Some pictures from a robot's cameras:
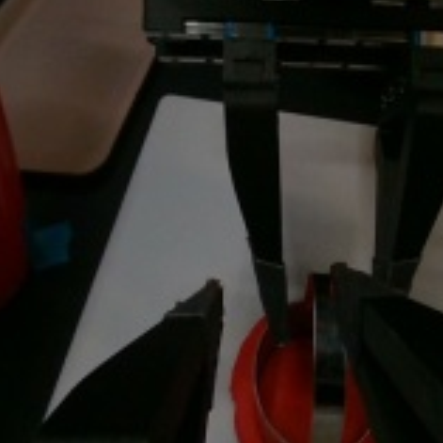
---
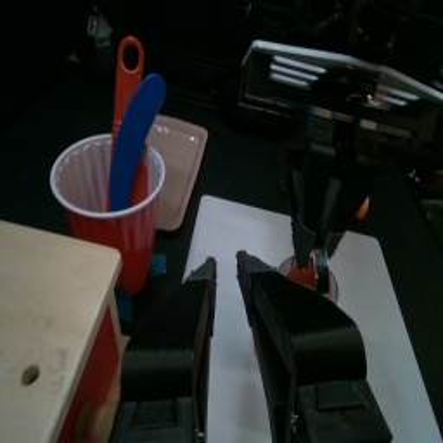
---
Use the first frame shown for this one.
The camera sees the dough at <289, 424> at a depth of 19.1 centimeters.
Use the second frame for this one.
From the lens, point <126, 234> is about 22.5 centimeters away.
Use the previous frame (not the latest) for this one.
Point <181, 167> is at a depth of 28.5 centimeters.
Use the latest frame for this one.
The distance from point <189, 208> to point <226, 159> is 11.2 centimeters.
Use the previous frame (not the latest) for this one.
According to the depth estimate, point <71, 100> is 32.6 centimeters from the camera.
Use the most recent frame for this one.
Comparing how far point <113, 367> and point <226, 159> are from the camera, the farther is point <226, 159>.
